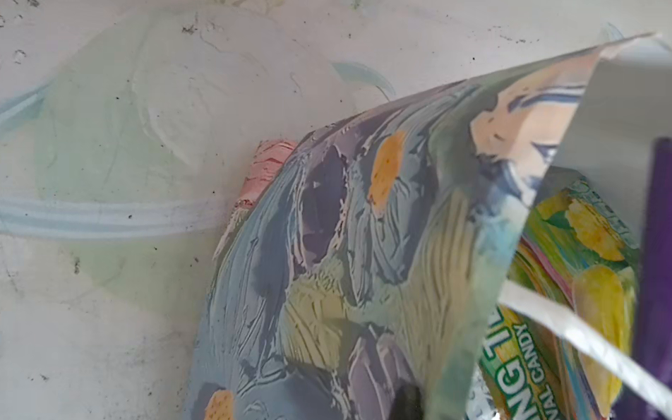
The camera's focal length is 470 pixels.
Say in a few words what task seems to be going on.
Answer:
Packing or unpacking a bag
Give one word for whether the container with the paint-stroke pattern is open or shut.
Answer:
Open
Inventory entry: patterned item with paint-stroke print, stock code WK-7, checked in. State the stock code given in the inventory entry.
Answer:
The stock code is WK-7.
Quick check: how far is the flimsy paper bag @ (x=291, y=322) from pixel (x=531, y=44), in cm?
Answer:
Approximately 39.7 cm
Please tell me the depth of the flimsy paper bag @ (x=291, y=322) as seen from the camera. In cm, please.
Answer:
Approximately 15.9 cm
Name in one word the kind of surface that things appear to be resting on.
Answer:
Tabletop
